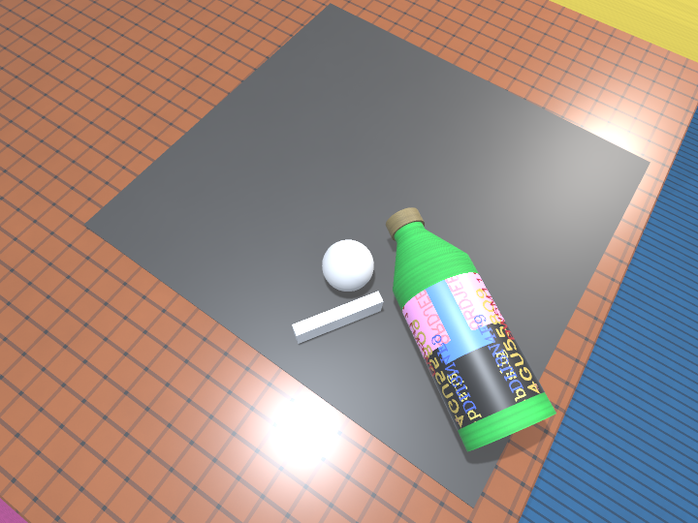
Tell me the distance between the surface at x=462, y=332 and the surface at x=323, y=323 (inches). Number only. 4.2
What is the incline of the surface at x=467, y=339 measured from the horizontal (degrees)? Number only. 16
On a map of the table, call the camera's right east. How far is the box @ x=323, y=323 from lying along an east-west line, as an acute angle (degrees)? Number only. 23
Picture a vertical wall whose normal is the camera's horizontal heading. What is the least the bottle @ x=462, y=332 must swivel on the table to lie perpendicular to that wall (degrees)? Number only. 26
